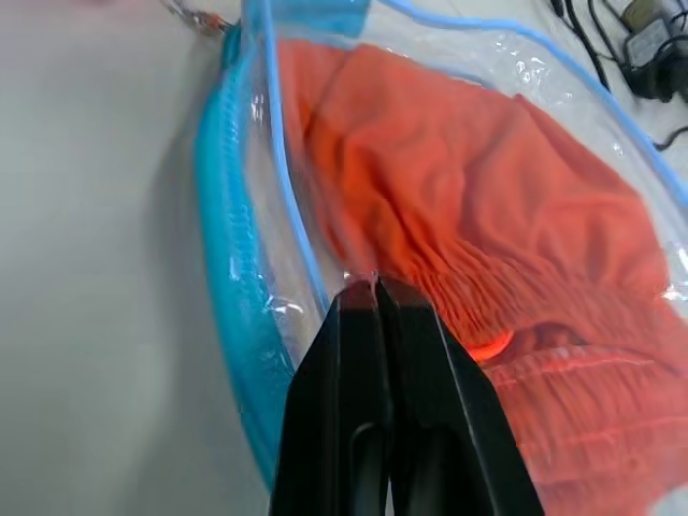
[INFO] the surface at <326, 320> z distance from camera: 7.4 centimeters.
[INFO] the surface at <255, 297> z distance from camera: 9.5 centimeters.
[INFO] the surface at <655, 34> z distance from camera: 42.7 centimeters.
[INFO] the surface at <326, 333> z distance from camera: 7.1 centimeters.
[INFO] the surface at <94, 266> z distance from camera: 12.6 centimeters.
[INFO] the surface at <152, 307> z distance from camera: 12.7 centimeters.
